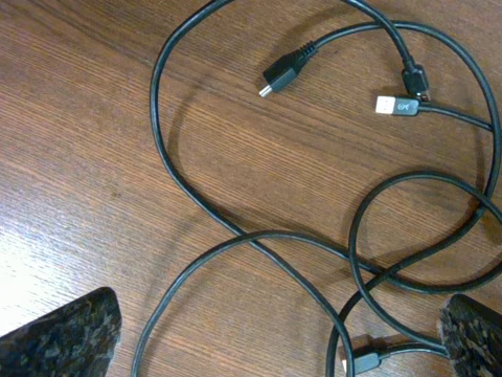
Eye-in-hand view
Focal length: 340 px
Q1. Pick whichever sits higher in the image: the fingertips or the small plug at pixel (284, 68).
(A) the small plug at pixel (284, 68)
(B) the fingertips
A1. (A) the small plug at pixel (284, 68)

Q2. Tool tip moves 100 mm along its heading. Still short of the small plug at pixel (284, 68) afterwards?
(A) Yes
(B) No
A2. (A) Yes

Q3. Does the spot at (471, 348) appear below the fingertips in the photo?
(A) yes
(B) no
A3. (A) yes

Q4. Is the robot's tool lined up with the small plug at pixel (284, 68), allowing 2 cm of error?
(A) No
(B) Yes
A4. (A) No

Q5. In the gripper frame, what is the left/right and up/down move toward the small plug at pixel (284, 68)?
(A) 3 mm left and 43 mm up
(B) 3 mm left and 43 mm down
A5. (A) 3 mm left and 43 mm up

